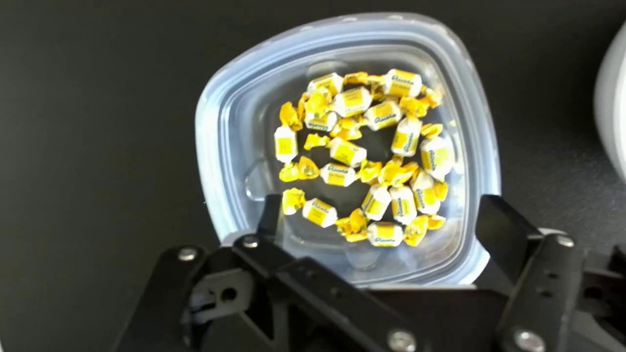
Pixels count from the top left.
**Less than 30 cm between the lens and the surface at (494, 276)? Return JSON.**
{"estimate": true}

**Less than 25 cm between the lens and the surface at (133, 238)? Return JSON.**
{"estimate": false}

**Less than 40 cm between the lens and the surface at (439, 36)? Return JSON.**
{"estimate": true}

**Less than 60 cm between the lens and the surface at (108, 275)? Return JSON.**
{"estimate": true}

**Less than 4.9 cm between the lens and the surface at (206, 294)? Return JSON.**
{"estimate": false}

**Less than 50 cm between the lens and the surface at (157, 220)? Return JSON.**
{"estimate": true}

